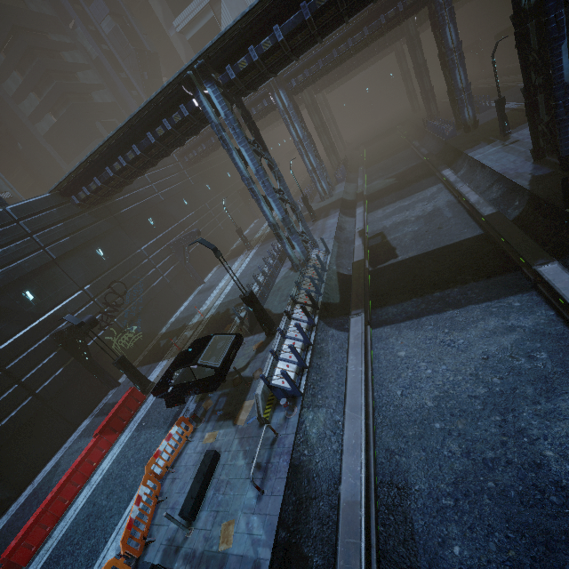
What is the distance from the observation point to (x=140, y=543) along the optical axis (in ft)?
25.9

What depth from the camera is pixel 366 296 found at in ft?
46.6

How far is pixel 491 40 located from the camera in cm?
4497

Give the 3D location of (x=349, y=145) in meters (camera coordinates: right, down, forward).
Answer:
(13.44, -28.63, 58.53)

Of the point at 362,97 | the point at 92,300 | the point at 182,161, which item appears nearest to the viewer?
the point at 92,300

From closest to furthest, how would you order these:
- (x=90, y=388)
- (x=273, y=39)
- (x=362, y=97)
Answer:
(x=273, y=39), (x=90, y=388), (x=362, y=97)

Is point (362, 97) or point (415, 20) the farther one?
point (362, 97)

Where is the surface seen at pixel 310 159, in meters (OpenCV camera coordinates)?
(2.88, -13.70, 31.20)

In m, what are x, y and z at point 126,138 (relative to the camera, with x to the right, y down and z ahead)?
(-8.92, -8.27, 16.08)

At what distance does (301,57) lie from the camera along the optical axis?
945 inches

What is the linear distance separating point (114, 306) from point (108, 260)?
11.9 feet

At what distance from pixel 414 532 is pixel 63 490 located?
12.8 m

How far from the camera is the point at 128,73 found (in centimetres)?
4656

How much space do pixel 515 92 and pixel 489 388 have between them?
111ft

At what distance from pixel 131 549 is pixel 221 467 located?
9.37 feet

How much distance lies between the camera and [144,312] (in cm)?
2230

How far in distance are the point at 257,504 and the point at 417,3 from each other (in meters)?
32.2

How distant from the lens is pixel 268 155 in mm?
17594

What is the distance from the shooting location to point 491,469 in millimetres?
6570

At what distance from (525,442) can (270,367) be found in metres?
7.17

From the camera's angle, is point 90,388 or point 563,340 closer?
point 563,340

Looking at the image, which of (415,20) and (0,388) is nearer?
(0,388)

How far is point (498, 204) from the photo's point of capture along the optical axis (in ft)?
49.2
